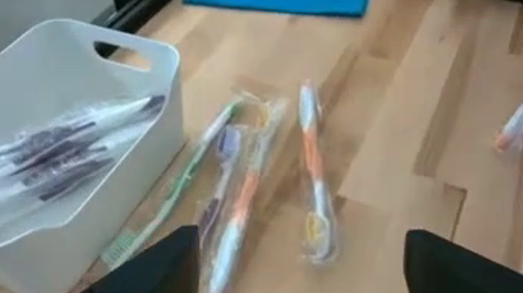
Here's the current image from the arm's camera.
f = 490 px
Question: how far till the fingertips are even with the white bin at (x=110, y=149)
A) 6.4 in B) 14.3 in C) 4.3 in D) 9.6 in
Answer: D) 9.6 in

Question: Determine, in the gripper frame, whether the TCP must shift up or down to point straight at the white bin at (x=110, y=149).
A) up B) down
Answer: B) down

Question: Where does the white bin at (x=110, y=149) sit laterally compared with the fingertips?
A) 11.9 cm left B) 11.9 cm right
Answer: A) 11.9 cm left

